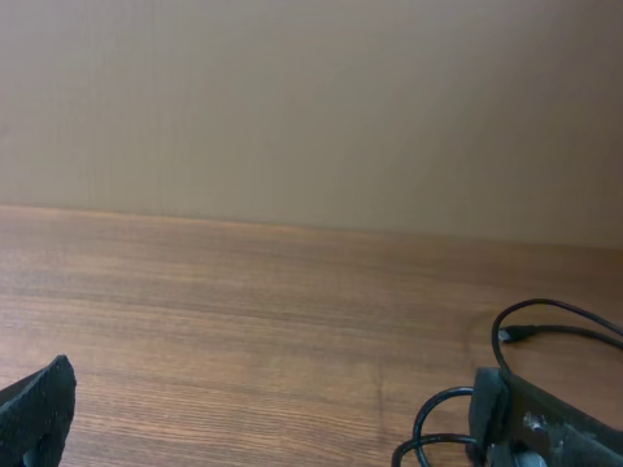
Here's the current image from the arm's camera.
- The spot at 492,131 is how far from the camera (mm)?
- Approx. 581 millimetres
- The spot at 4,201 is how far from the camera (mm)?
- Approx. 623 millimetres
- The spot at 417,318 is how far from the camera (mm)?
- Approx. 446 millimetres
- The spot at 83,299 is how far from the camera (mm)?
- Approx. 421 millimetres
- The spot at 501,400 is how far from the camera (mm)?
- Approx. 90 millimetres
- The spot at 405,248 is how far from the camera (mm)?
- Approx. 594 millimetres
